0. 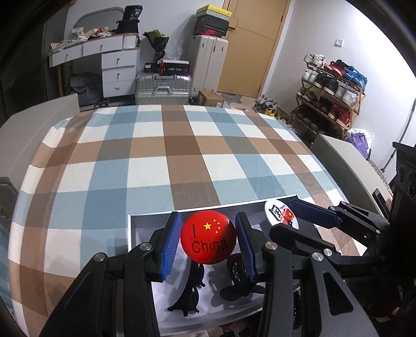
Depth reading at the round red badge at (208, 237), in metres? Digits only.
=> 0.106
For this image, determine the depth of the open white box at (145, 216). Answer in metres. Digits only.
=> 0.121
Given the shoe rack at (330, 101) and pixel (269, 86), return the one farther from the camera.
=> pixel (269, 86)
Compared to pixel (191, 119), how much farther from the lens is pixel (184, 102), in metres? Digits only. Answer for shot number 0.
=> 0.903
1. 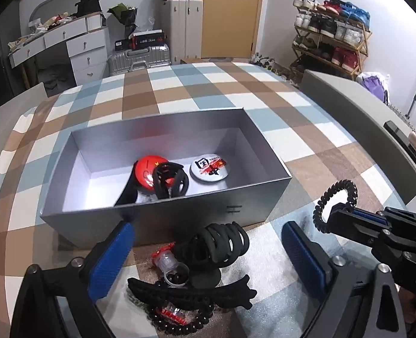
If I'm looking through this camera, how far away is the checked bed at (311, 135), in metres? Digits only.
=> 0.268
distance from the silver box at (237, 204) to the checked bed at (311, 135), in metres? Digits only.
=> 0.223
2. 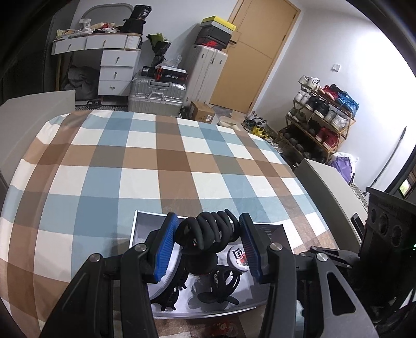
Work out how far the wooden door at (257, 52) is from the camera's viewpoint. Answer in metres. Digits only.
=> 1.604
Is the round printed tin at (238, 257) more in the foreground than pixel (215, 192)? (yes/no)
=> yes
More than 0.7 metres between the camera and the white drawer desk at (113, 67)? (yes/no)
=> yes
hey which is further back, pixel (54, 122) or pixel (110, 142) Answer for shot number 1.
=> pixel (54, 122)
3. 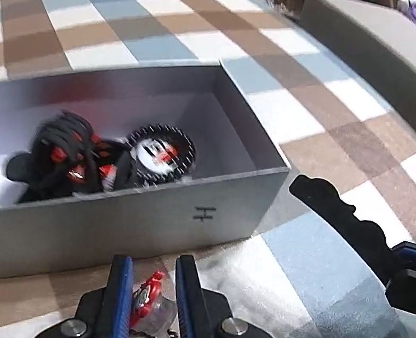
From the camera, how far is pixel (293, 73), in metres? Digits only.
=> 0.352
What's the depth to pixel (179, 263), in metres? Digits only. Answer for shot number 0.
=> 0.151
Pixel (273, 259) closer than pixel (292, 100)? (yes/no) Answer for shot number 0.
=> yes
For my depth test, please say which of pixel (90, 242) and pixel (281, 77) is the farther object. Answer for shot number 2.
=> pixel (281, 77)
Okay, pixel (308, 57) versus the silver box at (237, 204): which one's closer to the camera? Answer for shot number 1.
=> silver box at (237, 204)
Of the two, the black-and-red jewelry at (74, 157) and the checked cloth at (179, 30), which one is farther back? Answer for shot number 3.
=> checked cloth
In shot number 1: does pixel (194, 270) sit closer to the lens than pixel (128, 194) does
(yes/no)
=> yes
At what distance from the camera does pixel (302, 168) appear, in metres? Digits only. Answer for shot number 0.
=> 0.330
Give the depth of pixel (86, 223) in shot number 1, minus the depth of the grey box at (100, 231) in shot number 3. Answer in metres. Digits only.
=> -0.037
